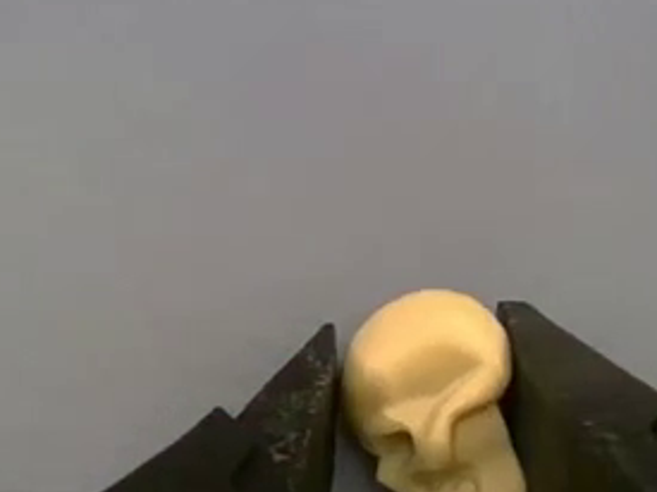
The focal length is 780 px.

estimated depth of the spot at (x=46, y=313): 11.8 cm.
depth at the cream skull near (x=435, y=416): 9.2 cm.
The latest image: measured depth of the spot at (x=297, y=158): 13.3 cm.
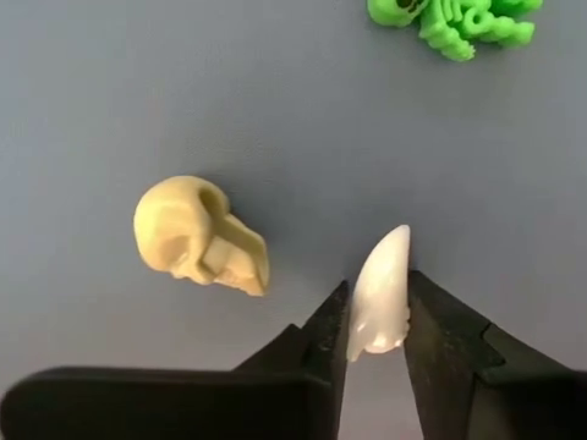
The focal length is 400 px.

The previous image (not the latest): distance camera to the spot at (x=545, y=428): 7.7 cm.
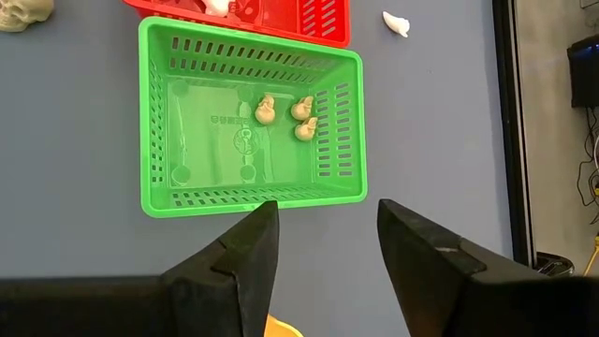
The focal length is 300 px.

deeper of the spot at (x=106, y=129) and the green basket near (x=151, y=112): The spot at (x=106, y=129).
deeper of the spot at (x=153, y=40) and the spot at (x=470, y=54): The spot at (x=470, y=54).
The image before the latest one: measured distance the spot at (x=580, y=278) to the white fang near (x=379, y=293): 5.6 cm.
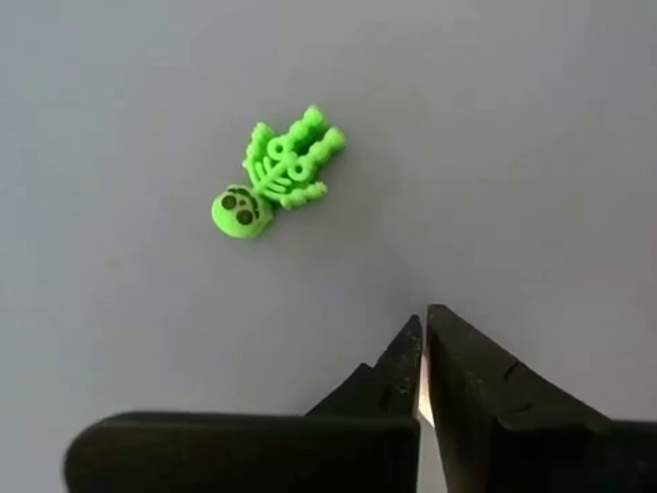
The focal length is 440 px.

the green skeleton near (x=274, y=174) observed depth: 9.9 cm.
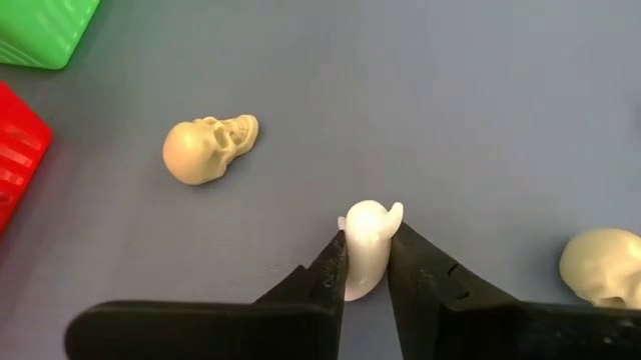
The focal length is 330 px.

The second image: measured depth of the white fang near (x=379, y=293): 9.7 cm.
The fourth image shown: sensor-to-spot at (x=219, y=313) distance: 11.4 cm.
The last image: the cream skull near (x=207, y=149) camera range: 10.8 cm.
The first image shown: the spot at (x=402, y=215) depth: 12.9 cm.
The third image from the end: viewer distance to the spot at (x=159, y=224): 21.8 cm.
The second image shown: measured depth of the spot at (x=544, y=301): 10.3 cm.
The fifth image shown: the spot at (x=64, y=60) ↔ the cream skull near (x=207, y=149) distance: 9.3 cm.
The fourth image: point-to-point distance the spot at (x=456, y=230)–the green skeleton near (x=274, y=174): 4.6 cm.
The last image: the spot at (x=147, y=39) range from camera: 15.0 cm.
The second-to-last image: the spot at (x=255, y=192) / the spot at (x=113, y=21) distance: 5.5 cm.
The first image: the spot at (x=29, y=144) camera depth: 13.0 cm.
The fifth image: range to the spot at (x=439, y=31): 14.3 cm.
